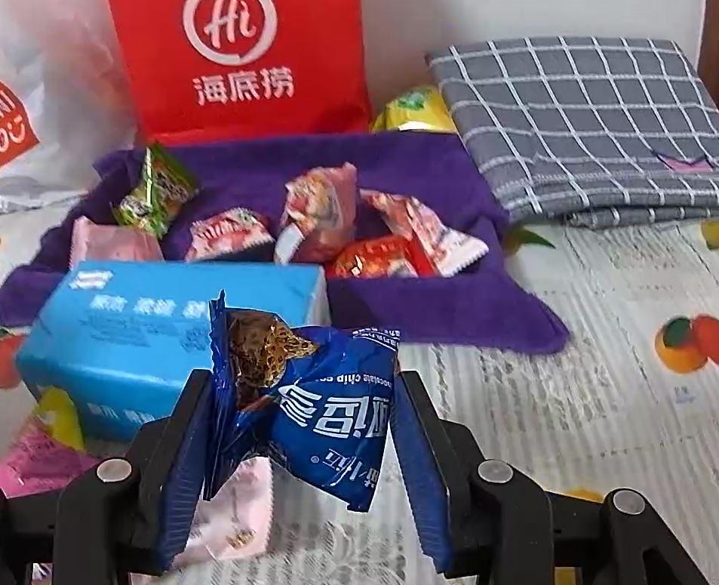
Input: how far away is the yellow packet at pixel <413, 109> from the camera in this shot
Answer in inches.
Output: ~16.5 inches.
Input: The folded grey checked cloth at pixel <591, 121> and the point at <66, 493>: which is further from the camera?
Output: The folded grey checked cloth at pixel <591, 121>.
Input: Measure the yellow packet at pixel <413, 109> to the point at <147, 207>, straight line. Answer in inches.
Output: ~10.2 inches.
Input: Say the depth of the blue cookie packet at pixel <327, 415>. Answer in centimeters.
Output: ~10.6 centimeters.
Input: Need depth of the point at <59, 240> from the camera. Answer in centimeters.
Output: ~31.0 centimeters.
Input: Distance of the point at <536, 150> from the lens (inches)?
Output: ~14.2 inches.
